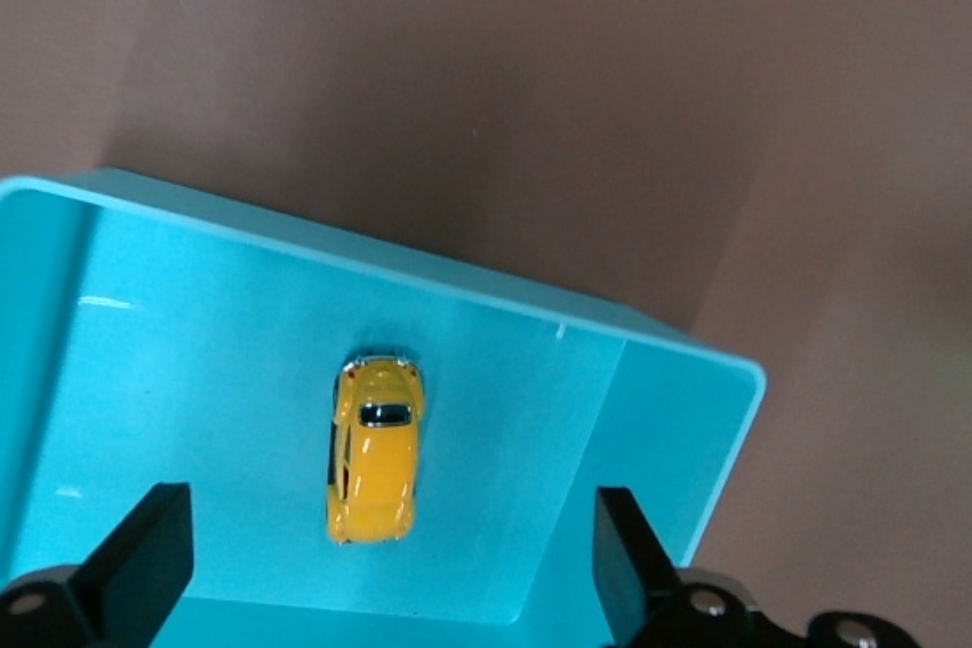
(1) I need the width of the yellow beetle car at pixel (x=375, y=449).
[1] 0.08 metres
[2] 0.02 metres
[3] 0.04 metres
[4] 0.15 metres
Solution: [3]
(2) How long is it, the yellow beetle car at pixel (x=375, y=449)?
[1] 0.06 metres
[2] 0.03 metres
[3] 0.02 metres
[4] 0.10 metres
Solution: [4]
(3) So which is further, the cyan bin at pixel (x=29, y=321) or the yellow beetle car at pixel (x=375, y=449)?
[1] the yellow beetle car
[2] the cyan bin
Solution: [1]
